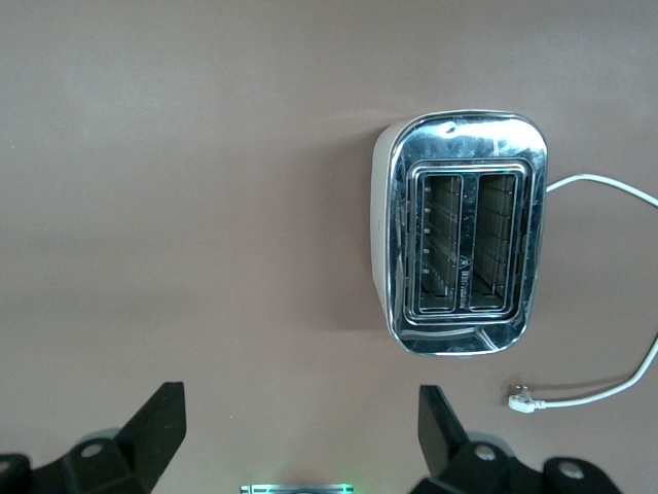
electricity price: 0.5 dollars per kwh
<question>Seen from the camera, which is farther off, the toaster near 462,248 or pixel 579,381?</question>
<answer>Pixel 579,381</answer>
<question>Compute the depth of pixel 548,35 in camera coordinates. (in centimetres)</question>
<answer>Approximately 50.4 centimetres</answer>
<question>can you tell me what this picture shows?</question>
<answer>a shiny silver and white two-slot toaster with a white cord sits on a plain greyish-beige surface, with two black gripper fingers at the bottom edge.</answer>
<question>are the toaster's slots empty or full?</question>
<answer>they look empty</answer>
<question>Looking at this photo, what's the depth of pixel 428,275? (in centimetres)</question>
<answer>Approximately 47.9 centimetres</answer>
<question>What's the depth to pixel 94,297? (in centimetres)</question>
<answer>Approximately 59.3 centimetres</answer>
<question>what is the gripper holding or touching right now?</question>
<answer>the gripper isn't holding or touching anything.</answer>
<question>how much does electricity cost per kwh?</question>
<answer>electricity costs 0.5 dollars per kwh.</answer>
